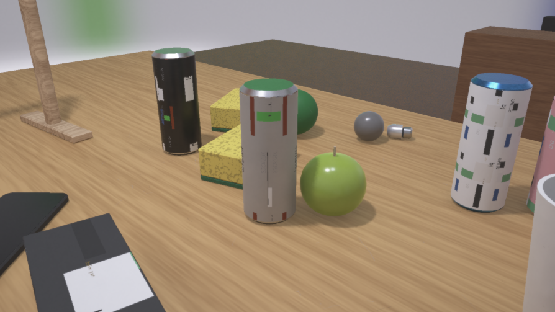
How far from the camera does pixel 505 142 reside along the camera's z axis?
41.3cm

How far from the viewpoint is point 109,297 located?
27.2 cm

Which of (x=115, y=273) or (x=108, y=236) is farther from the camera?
(x=108, y=236)

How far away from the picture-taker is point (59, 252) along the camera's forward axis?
1.030 feet

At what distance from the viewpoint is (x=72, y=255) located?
1.019ft

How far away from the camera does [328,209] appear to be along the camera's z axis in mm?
418

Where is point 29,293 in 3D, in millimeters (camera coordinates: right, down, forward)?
(-192, 106, 340)

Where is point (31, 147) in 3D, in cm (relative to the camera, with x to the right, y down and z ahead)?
(-34.3, -1.2, 61.1)

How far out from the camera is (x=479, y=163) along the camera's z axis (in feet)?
1.402

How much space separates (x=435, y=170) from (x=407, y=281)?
8.80 inches

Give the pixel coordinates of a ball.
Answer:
(369, 126)

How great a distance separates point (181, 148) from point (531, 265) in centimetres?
41.7

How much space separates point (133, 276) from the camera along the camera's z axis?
290 mm

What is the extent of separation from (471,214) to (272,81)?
0.796ft

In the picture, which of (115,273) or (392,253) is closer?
(115,273)

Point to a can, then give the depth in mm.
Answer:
[269,149], 393 mm

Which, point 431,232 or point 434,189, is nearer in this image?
point 431,232

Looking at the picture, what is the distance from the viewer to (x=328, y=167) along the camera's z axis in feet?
1.363

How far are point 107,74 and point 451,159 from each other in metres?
0.789
